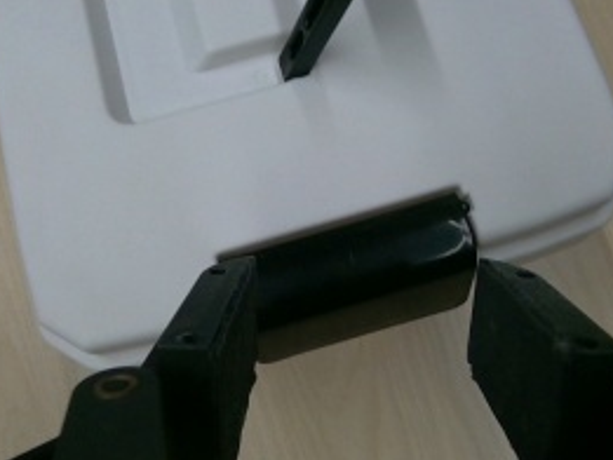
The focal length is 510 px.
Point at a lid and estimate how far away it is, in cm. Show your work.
Position in the image: (170, 188)
Edges: (7, 178), (599, 72)
Span in pixels = √((599 − 7)² + (178 − 72)²) = 601 px
Real span ≈ 17.1 cm
Distance from the camera = focal length × real span / span in pixels = 510 × 17.1 / 601 = 14.5 cm
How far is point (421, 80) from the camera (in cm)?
14.5
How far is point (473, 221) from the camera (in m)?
0.136
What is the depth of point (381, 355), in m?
0.275
